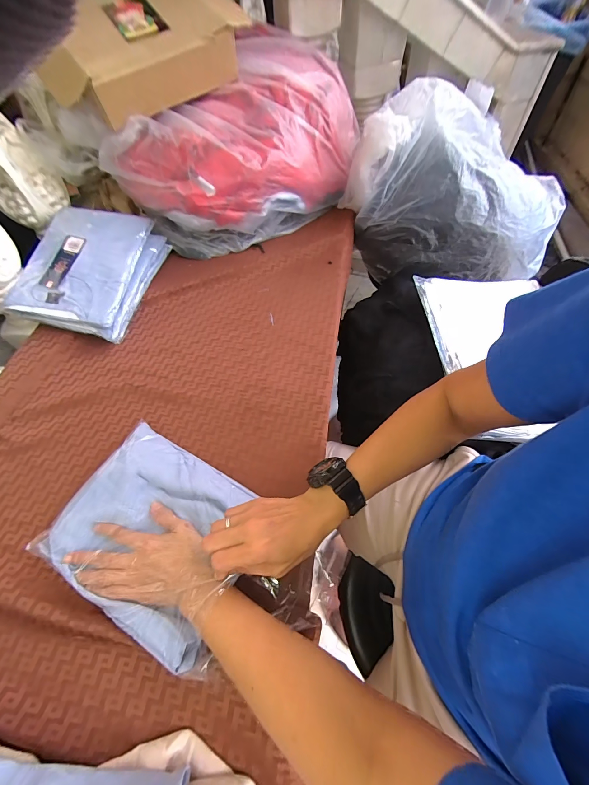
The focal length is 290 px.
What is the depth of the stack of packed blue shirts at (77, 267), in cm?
61.7
